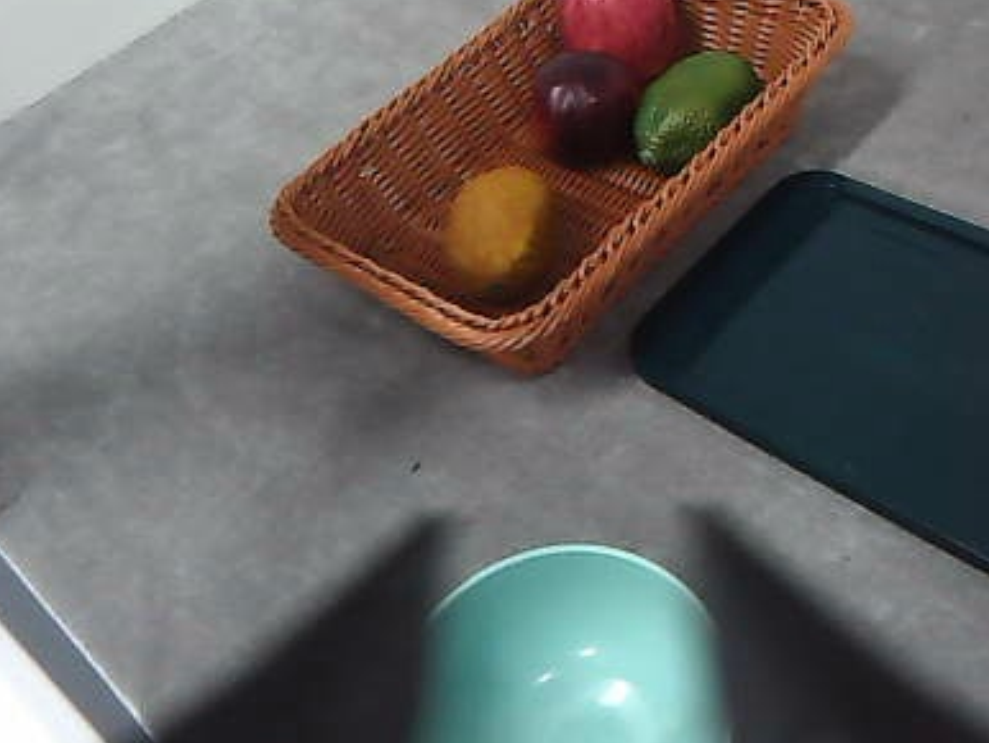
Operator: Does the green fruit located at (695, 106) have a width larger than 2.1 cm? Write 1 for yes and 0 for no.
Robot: 1
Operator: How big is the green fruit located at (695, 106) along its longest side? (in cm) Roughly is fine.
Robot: Estimated 8 cm.
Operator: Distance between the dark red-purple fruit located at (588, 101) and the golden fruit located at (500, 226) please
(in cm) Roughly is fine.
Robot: Estimated: 10 cm.
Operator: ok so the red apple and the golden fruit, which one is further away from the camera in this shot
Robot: The more distant is the red apple.
